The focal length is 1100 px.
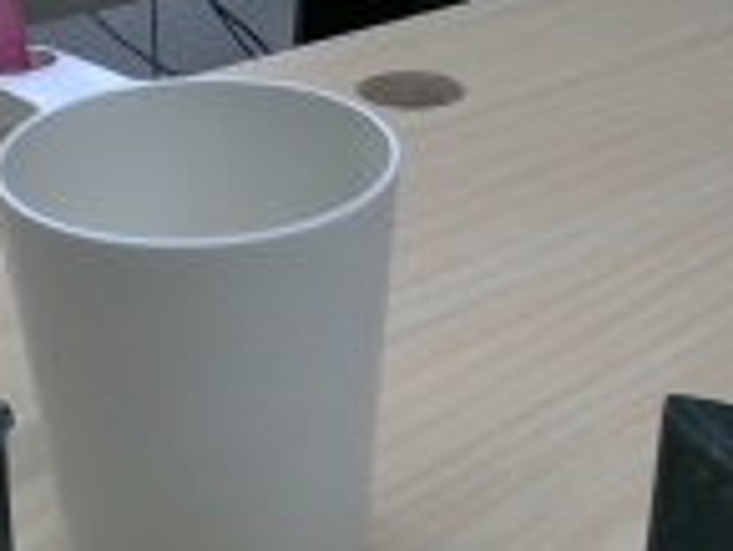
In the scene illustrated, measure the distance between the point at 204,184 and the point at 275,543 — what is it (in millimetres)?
82

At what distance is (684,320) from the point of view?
1.127 ft

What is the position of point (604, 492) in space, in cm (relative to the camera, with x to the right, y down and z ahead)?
(5.7, 5.3, 27.1)

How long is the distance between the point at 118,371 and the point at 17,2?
9.9cm

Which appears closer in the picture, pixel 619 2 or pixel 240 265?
pixel 240 265

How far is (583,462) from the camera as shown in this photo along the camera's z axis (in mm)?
281

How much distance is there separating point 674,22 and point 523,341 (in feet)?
1.086

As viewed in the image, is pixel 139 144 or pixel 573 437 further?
pixel 573 437

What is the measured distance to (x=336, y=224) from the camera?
0.603 ft

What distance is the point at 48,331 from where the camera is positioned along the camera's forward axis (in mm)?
195

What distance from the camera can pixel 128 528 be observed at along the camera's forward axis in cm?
21.1

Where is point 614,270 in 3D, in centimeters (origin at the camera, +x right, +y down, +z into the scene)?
(7.9, -0.1, 37.0)

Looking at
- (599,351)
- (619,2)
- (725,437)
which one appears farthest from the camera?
(619,2)

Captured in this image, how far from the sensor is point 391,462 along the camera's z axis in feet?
0.914

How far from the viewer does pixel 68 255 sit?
0.589ft

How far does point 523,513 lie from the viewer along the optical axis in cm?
26.3

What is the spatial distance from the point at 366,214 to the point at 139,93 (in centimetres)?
6.8

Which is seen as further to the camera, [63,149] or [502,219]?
[502,219]

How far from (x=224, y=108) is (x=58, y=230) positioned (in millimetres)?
68

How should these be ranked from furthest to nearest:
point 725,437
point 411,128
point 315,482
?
point 411,128 > point 315,482 > point 725,437

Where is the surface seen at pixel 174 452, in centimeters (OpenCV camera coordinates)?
(-3.5, 3.3, 19.7)

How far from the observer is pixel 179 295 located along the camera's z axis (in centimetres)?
17.9

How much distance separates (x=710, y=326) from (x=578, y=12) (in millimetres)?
320
